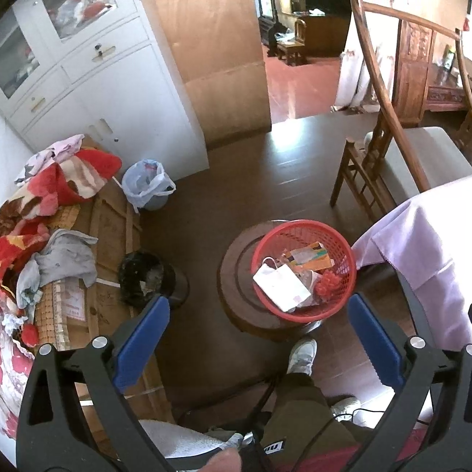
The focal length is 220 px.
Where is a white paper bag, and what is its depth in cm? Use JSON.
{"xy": [282, 287], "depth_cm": 43.1}
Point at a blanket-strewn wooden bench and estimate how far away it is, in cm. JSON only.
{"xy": [106, 232], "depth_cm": 81.0}
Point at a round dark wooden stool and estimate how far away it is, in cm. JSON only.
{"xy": [237, 276], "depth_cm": 62.3}
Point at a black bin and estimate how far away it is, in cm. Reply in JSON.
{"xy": [142, 276], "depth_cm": 95.3}
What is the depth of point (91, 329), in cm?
53.6
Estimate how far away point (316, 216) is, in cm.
111.8
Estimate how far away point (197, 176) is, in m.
1.329
